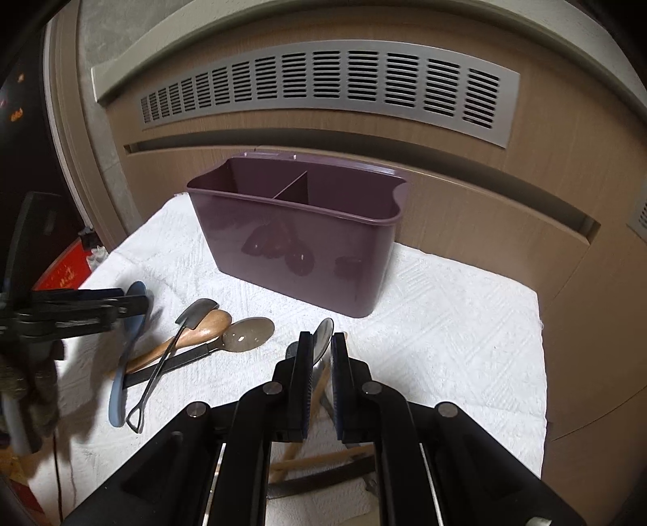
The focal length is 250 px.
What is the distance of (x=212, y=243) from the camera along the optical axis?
0.231m

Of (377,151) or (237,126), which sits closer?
(377,151)

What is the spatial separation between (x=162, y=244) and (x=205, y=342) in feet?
0.624

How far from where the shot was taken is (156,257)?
0.281 meters

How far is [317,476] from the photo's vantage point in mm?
125

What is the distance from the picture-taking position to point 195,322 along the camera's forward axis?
204 mm

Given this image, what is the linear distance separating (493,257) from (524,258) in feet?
0.135

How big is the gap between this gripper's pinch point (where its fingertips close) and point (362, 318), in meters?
0.097

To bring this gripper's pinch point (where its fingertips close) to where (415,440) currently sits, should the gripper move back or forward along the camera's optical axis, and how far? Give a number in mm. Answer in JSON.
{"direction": "back", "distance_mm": 79}

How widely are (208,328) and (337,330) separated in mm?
115

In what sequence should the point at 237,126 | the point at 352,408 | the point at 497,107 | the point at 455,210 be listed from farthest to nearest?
1. the point at 237,126
2. the point at 455,210
3. the point at 497,107
4. the point at 352,408

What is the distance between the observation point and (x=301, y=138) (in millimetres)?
265

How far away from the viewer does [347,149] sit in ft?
0.825

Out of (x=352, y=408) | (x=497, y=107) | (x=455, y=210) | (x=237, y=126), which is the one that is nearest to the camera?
(x=352, y=408)

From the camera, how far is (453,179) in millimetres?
218

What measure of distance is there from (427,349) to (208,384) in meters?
0.185

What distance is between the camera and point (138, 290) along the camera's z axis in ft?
0.704

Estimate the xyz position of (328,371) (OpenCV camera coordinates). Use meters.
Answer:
(0.005, 0.075, 0.183)

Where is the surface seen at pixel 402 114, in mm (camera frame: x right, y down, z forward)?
(77, -153, 193)

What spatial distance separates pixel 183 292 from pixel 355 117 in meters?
0.258

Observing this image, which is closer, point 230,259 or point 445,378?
point 445,378

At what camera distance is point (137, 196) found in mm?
520

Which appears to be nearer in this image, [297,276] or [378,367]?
[378,367]

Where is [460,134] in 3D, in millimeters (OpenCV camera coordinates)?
(130, -132, 180)

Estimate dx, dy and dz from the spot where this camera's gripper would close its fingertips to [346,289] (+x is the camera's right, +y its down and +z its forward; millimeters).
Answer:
(18, -24, 67)

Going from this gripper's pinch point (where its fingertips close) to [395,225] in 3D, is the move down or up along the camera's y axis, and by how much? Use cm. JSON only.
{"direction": "up", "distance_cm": 6.7}

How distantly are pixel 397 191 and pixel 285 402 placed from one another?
15.7 cm
